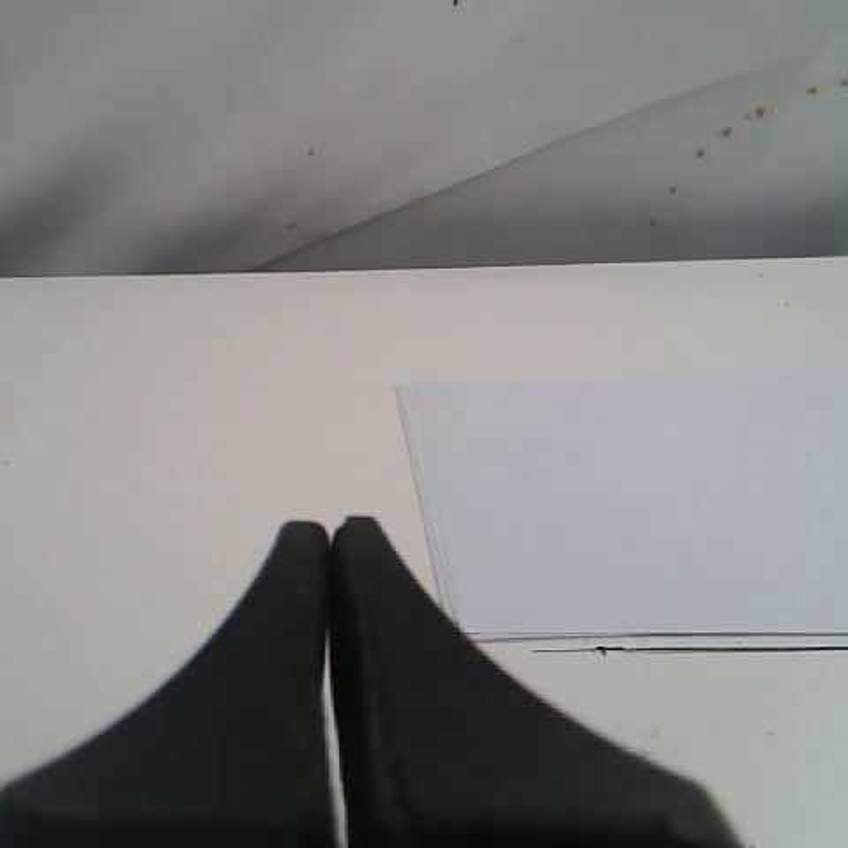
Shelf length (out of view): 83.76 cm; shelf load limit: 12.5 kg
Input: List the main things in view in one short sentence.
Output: A dark gripper, a white surface with a pale sheet of paper on it, and a grey-white sheet with reddish-brown spots behind it are in view.
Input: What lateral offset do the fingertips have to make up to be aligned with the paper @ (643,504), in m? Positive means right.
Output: +0.163
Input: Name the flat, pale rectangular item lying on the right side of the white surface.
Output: a sheet of paper
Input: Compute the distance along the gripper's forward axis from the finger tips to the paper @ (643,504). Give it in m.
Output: 0.297
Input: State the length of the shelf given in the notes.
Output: 83.76 cm
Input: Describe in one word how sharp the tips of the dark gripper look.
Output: blurry
